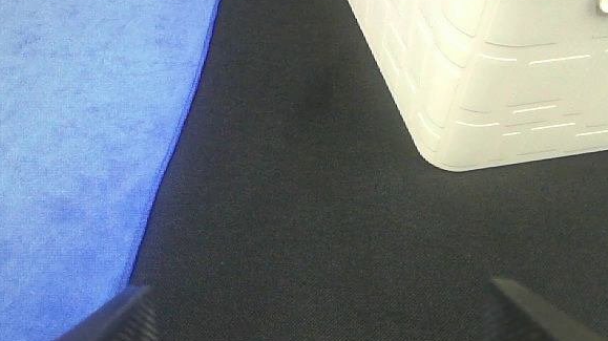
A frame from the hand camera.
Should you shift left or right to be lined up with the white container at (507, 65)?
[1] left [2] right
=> 2
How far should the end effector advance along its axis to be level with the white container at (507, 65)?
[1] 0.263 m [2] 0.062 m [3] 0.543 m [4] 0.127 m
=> 1
